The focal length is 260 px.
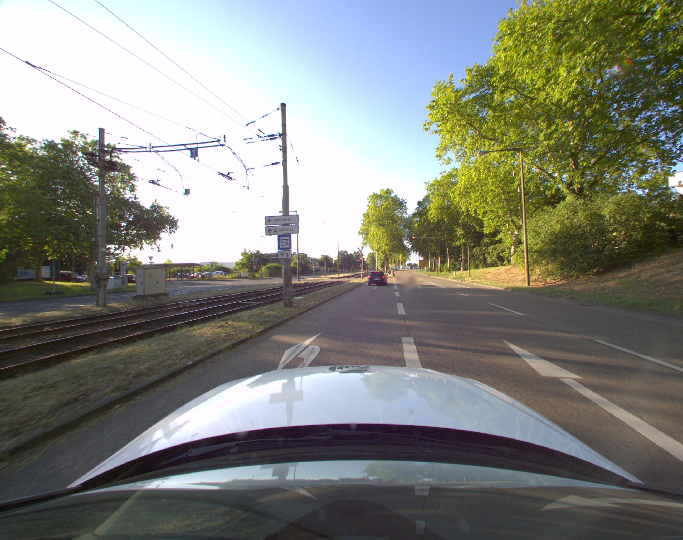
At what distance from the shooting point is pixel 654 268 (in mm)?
12803

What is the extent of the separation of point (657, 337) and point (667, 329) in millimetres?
1162

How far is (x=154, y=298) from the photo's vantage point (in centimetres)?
1383

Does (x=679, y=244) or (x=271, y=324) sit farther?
(x=679, y=244)

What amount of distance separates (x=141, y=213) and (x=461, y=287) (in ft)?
153

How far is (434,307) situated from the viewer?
10.1 m

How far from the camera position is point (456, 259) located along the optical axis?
70.8 m

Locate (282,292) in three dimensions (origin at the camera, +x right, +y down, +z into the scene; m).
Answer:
(-5.08, 1.88, 20.48)

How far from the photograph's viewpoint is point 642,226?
14172 mm

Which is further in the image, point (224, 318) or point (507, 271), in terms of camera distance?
point (507, 271)

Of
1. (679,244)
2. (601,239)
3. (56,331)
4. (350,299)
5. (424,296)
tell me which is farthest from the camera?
(679,244)

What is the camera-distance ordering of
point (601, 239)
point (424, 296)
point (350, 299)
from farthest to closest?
1. point (601, 239)
2. point (424, 296)
3. point (350, 299)

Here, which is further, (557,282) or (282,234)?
(557,282)

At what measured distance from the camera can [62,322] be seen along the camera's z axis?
863 centimetres

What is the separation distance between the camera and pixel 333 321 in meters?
7.59

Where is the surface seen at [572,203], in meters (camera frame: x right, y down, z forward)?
(14.58, -4.14, 16.49)

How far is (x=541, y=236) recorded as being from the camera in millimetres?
18569

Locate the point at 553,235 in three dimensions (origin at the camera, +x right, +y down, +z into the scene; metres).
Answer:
(14.11, -2.22, 17.42)

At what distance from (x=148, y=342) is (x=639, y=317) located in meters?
12.9

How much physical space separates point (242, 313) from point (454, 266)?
2706 inches

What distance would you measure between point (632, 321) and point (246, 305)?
46.0 ft

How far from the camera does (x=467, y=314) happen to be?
8.53m

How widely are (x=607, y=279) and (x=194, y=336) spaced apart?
19.7 metres
